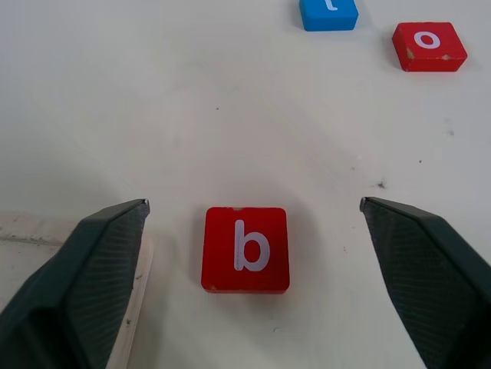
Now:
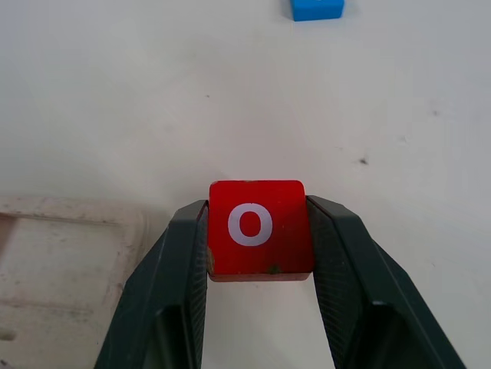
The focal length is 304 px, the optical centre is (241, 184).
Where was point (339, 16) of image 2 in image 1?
[352, 28]
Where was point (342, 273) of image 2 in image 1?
on the gripper
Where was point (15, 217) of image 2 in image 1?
[11, 241]
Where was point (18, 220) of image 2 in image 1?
[14, 244]
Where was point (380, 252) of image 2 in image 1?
on the gripper
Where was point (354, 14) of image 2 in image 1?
[367, 27]
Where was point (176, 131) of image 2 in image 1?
[184, 147]
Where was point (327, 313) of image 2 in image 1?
on the gripper
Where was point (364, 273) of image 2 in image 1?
on the gripper
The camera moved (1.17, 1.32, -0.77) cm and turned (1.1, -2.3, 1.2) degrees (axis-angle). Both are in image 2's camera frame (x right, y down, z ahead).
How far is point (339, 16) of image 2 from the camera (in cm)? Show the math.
In image 1: (352, 28)
Lens distortion: small
Without the rotation = (352, 28) rotated by (-1.1, 2.3, -1.2) degrees = (362, 31)
Shift in x = 362 - 339 = 23 px
Pixels from centre = 362 - 241 = 121 px
Depth = (focal length * move right - pixels from centre * move ahead) / shift = (304 * 1.17 - 121 * (-0.77)) / 23 = (355.68 - (-93.17)) / 23 = 448.85 / 23 = 19.5 cm
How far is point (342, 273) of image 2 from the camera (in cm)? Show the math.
In image 1: it moves with the camera, so can't triangulate
Estimated depth: about 6.6 cm
